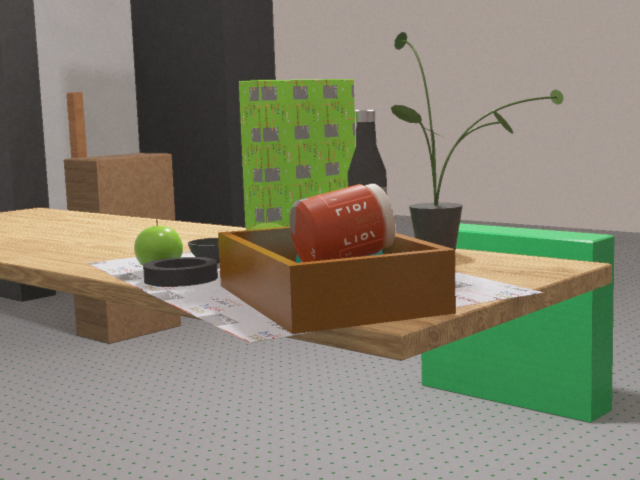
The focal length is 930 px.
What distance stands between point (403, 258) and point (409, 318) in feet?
0.23

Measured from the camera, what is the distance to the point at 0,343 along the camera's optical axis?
349.8 cm

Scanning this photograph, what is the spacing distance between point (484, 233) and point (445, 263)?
1.56 m

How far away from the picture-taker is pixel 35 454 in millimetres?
2359

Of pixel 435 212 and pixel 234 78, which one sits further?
pixel 234 78

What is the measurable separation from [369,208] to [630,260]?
155.75 inches

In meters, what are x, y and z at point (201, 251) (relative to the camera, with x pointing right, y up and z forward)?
(-0.184, -0.018, 1.445)

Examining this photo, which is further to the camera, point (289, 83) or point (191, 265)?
point (289, 83)

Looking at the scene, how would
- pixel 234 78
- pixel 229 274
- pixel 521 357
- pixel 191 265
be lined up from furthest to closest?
pixel 234 78
pixel 521 357
pixel 191 265
pixel 229 274

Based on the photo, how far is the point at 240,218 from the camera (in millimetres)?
4039

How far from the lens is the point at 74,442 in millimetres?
2434

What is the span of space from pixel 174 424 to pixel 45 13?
3892 mm

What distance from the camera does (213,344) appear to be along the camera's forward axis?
3.38 metres

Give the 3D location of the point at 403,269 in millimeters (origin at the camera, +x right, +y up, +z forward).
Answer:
(94, -33, 1043)

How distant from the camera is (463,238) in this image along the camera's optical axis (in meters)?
2.64

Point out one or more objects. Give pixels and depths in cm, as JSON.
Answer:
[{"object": "jar", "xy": [342, 224], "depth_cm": 109.9}]

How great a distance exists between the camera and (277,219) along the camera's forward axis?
1482mm

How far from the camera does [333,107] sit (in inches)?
60.52
